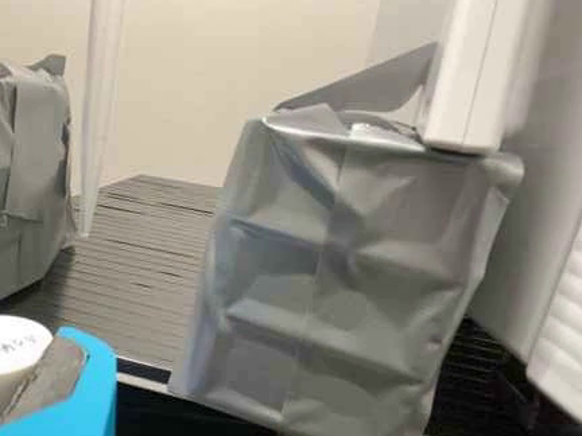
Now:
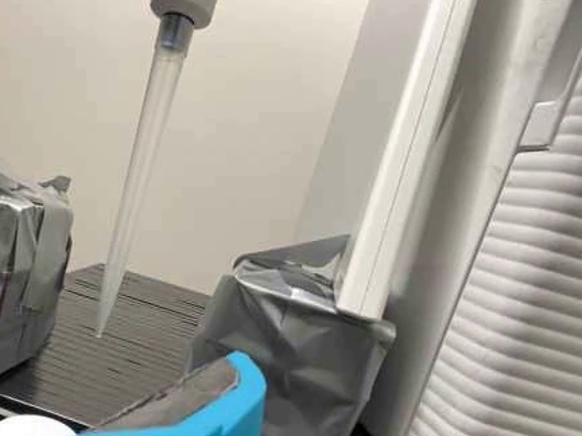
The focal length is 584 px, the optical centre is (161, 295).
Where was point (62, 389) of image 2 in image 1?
[80, 313]
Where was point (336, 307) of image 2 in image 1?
[423, 141]
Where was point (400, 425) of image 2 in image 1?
[532, 312]
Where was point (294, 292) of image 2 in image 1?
[354, 130]
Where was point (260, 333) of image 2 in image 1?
[307, 200]
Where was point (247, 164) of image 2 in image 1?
[296, 29]
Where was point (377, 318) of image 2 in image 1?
[492, 148]
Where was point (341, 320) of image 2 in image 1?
[432, 161]
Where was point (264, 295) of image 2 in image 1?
[309, 141]
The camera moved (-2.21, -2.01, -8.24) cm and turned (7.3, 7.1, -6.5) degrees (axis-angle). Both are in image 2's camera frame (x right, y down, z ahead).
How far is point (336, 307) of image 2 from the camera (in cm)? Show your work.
Match in image 1: (423, 141)
Lens distortion: small
Corrected for the turn = (423, 141) rotated by (-7.3, -7.1, 6.5) degrees = (346, 248)
Shift in y = 248 − 307 = -59 px
Pixels from centre = 248 − 295 = -47 px
Depth = (focal length × move down − pixels from centre × move ahead) / shift = (584 × (-2.01) − (-47) × (-8.24)) / (-59) = (-1173.84 − 387.28) / (-59) = -1561.12 / (-59) = 26.5 cm
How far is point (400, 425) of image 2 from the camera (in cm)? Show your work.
Match in image 1: (532, 312)
Lens distortion: too large to triangulate
Estimated depth ≈ 29.4 cm
